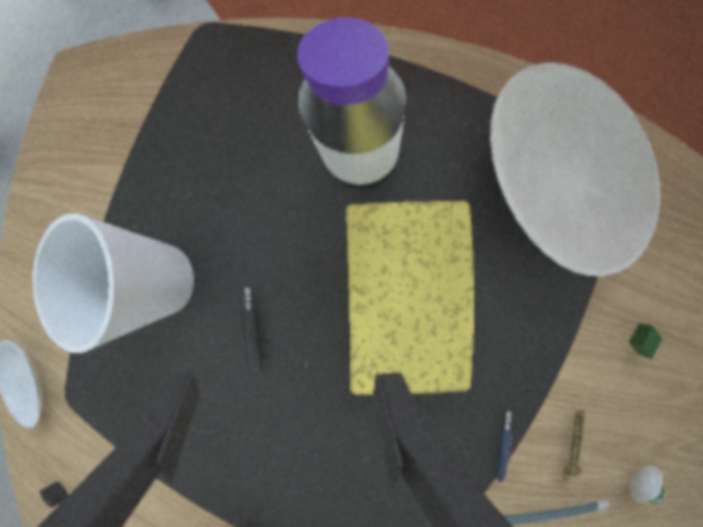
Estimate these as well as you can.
Estimate the distance between the camera and the surface at (x=140, y=411). (Unit: inches) Return JSON.
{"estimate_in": 8.4}
How far is the plug at pixel (x=504, y=449) away from the sponge at pixel (x=411, y=294)? (Unit: inches) Return JSON.
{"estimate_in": 5.0}
camera-to-bolt at pixel (x=573, y=468) minus camera-to-bottle at pixel (x=351, y=101)? (Unit: inches) Return JSON.
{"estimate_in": 2.8}
distance camera the sponge at pixel (x=411, y=294)
(Unit: inches) Return JSON.
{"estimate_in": 6.9}
What's the distance from my viewpoint to the surface at (x=310, y=208)? (Unit: inches) Return JSON.
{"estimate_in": 8.1}
Can you tell how far the bowl at pixel (x=576, y=169) is from the camera? (Unit: inches) Return JSON.
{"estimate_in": 7.5}
